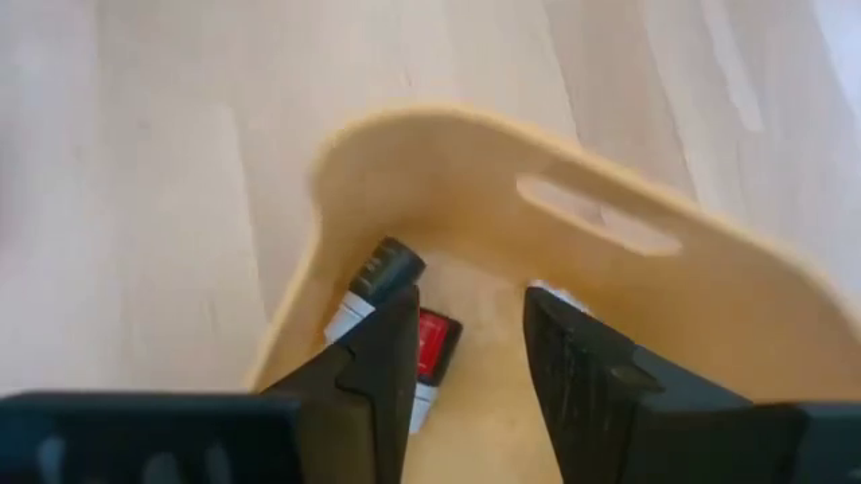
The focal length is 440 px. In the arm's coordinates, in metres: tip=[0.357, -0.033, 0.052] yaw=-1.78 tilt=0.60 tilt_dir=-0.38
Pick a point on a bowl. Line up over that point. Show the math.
Bowl: at (646, 296)
Where the gripper would land: (444, 323)
Error right in the picture ≈ 0.065 m
Error up in the picture ≈ 0.008 m
Picture right, in the arm's axes = (cos(yaw), sin(yaw)) = (cos(-1.78), sin(-1.78)) = (-0.208, -0.978)
Picture up, in the arm's axes = (-sin(yaw), cos(yaw)) = (0.978, -0.208)
Move = error right · picture right + error up · picture up = 0.065 · (-0.208, -0.978) + 0.008 · (0.978, -0.208) = (-0.006, -0.065) m
New position = tip + move = (0.357, -0.033) + (-0.006, -0.065) = (0.351, -0.098) m
Length of the move = √((-0.006)² + (-0.065)²) = 0.065 m
Lined up to begin with (within 0.02 m)? 0.065 ≥ 0.02, so no
